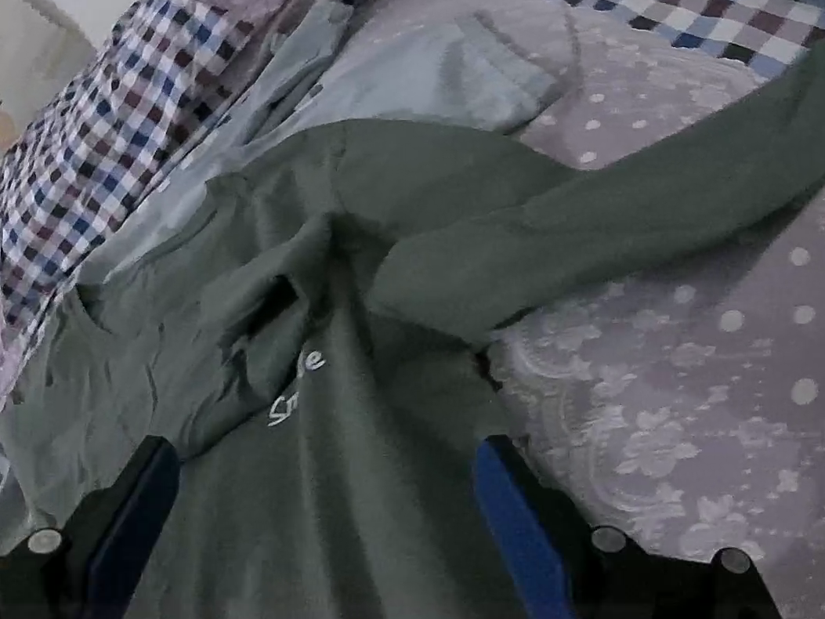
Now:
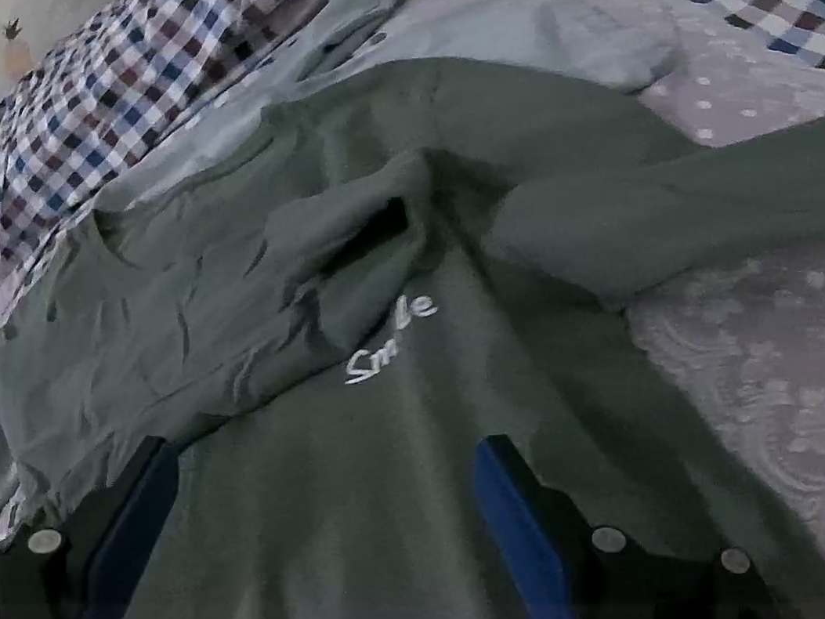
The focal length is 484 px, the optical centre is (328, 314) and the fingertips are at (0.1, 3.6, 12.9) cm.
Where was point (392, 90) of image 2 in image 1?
[309, 155]
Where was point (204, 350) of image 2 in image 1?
[168, 403]
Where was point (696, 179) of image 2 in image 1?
[557, 214]
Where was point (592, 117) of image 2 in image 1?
[466, 167]
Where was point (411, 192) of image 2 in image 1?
[309, 260]
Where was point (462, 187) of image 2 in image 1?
[365, 242]
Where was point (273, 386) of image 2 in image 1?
[214, 433]
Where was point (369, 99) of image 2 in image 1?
[292, 165]
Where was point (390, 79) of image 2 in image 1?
[308, 145]
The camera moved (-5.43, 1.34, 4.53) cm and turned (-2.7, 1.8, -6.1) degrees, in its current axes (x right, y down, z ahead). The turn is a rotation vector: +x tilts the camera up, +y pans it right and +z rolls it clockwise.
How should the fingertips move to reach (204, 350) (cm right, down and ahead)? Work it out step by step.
Same point in image 1: (168, 403)
Lens distortion: too large to triangulate
Depth ≈ 25.6 cm
Right of the camera ≈ -6.8 cm
Down from the camera ≈ 1.9 cm
From the fingertips = (right, down, depth) - fingertips = (-6.8, 1.9, 25.6) - (0.1, 3.6, 12.9) = (-6.9, -1.7, 12.7) cm
Would closing now pinch that exact spot? no
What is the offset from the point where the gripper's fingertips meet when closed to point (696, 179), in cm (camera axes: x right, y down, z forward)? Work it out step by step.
Same point in image 1: (557, 214)
Lens distortion: too large to triangulate
Depth ≈ 15.7 cm
Right of the camera ≈ 15.8 cm
Down from the camera ≈ -5.8 cm
From the fingertips = (right, down, depth) - fingertips = (15.8, -5.8, 15.7) - (0.1, 3.6, 12.9) = (15.7, -9.4, 2.8) cm
Would closing now pinch that exact spot? no
